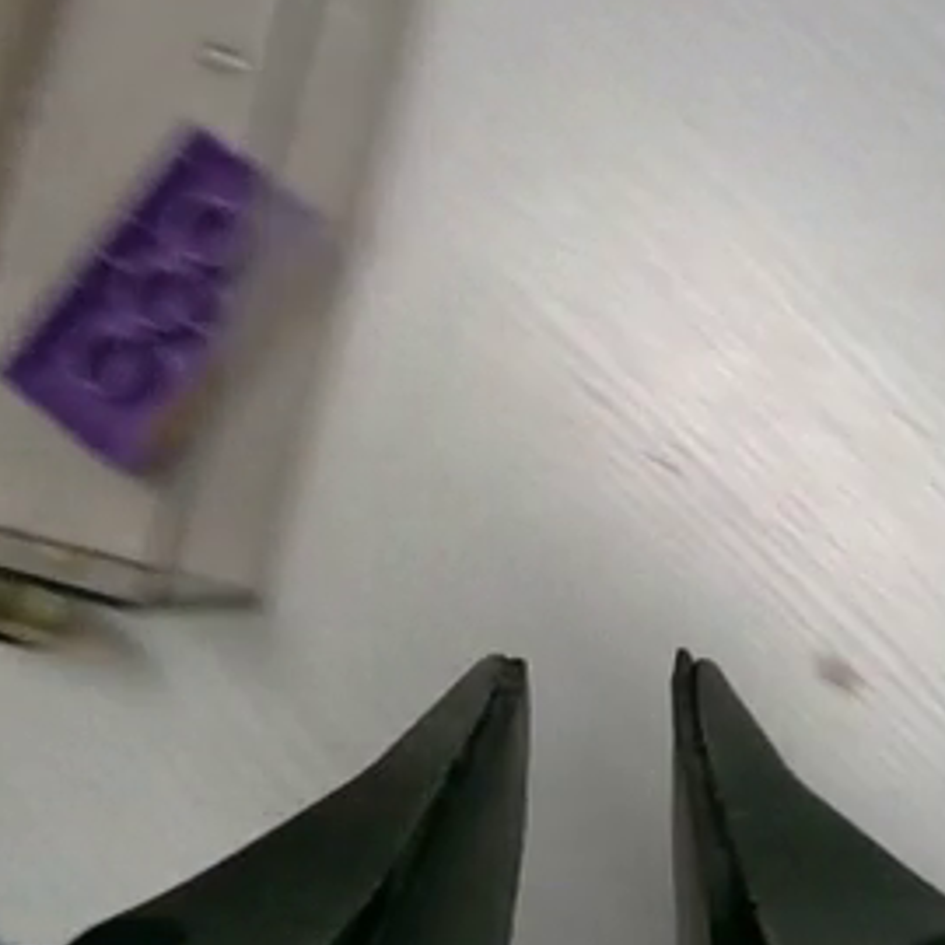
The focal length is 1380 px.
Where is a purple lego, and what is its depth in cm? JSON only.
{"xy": [120, 351], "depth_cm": 26.7}
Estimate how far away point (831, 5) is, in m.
0.284
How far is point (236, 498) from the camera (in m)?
0.286
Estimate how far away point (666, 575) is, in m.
0.281
